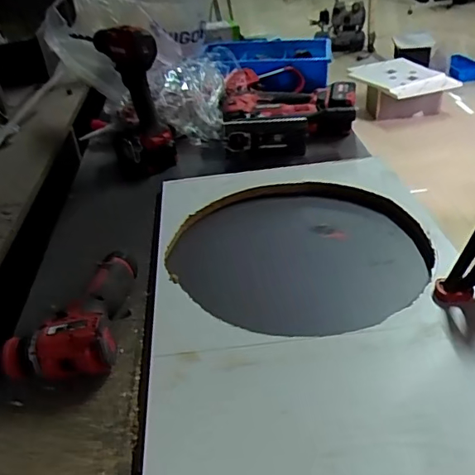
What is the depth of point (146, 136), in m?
0.880
